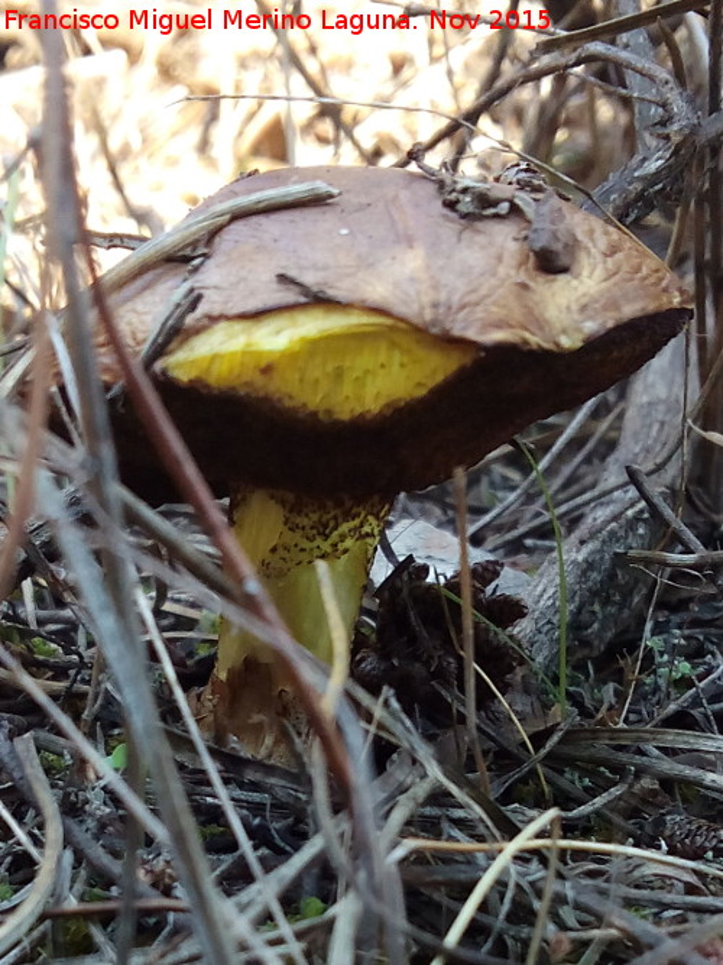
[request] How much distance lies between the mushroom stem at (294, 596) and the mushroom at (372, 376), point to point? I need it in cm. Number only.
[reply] 4.3
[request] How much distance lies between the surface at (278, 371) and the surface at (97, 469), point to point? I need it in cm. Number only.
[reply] 4.2
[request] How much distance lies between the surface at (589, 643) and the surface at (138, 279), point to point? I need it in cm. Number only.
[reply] 10.3
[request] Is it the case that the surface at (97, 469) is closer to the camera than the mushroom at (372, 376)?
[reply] Yes.
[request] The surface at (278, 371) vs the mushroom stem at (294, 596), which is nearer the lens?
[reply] surface at (278, 371)
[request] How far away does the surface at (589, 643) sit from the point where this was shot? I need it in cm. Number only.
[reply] 23.3
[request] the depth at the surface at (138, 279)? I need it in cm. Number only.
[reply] 17.0
